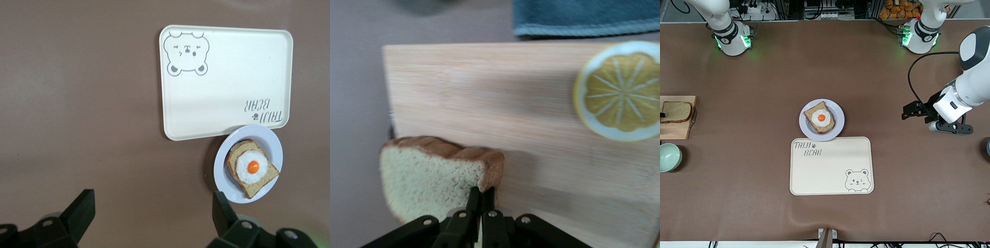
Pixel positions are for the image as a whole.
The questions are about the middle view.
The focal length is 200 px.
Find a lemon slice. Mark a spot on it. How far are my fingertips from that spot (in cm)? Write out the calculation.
Where the fingertips would meet: pixel (483, 197), depth ≈ 16.4 cm
Lemon slice: pixel (621, 90), depth ≈ 11.8 cm
Forward = object depth - fingertip depth = 11.8 - 16.4 = -4.6 cm
Right of the fingertips ≈ 8.5 cm
Down from the fingertips ≈ -8.0 cm
Straight-line distance = sqrt(forward^2 + right^2 + down^2) = sqrt((-4.6)^2 + 8.5^2 + (-8.0)^2) = 12.5 cm
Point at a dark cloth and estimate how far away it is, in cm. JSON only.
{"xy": [588, 17], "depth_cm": 12.4}
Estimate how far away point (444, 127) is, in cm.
18.6
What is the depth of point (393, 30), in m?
0.189
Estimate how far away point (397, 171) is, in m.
0.203
